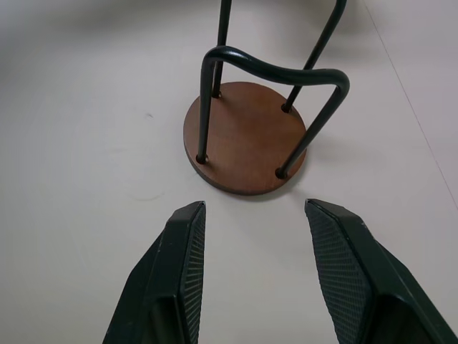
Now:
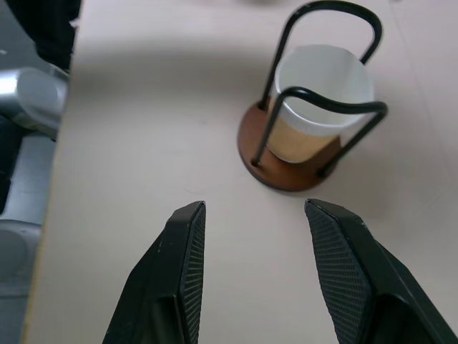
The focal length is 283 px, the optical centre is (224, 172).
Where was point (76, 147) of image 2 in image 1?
out of view
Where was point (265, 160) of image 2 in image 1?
[216, 159]
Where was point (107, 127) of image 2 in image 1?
[21, 127]
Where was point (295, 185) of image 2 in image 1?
[253, 187]
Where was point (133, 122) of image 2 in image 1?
[54, 121]
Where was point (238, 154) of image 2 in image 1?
[185, 154]
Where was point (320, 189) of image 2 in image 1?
[281, 193]
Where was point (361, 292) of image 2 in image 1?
on the gripper
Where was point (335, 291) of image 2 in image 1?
on the gripper
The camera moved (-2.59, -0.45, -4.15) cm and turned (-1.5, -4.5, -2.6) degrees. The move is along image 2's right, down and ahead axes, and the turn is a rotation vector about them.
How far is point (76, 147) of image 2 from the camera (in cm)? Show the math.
Same point in image 1: out of view, so can't triangulate
Estimated depth ~ 25.3 cm
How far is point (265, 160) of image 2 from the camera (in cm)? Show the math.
Same point in image 1: (216, 159)
Lens distortion: small
With the camera's turn undone = (216, 159) rotated by (1.5, 4.5, 2.6) degrees = (239, 152)
Disparity in x = 239 - 265 = -26 px
Pixels from centre = 239 - 224 = 15 px
Depth = (focal length * move right - pixels from centre * move ahead) / disparity = (283 * (-2.59) - 15 * (-4.15)) / (-26) = (-732.97 - (-62.25)) / (-26) = -670.72 / (-26) = 25.8 cm
